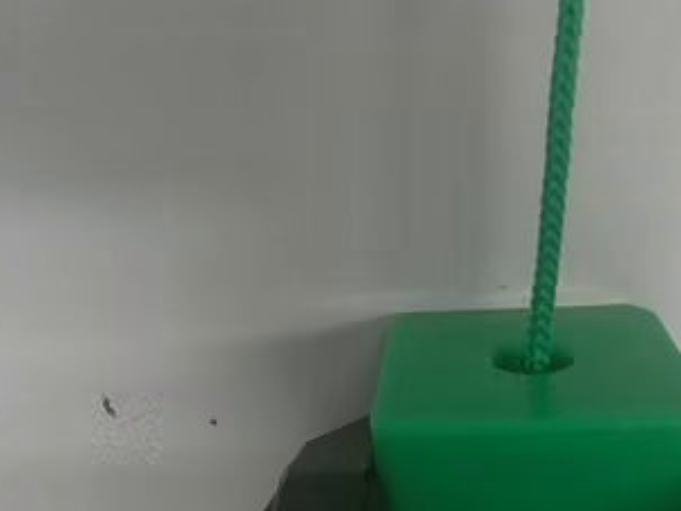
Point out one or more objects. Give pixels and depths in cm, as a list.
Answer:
- dark green block [539, 494]: 7.2 cm

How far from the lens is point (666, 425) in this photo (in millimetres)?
69

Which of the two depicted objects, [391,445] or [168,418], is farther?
[168,418]

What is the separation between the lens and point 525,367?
3.23 inches

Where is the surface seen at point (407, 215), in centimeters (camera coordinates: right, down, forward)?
(0.7, -0.4, 9.4)

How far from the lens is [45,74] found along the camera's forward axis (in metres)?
0.09

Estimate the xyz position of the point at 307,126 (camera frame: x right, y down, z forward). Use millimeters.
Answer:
(-3, -13, 92)

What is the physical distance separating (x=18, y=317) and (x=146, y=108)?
0.094ft

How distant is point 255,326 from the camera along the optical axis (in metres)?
0.10

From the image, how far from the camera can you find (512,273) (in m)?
0.09

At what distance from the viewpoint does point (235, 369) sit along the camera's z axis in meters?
0.10

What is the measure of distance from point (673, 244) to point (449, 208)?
0.078ft

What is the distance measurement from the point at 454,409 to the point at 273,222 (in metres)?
0.03

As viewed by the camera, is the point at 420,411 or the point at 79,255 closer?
the point at 420,411

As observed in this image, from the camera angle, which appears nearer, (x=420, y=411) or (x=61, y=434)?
(x=420, y=411)

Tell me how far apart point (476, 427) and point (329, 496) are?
14mm

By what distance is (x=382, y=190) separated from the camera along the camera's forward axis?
0.09 meters

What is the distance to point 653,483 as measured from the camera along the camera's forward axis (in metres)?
0.07
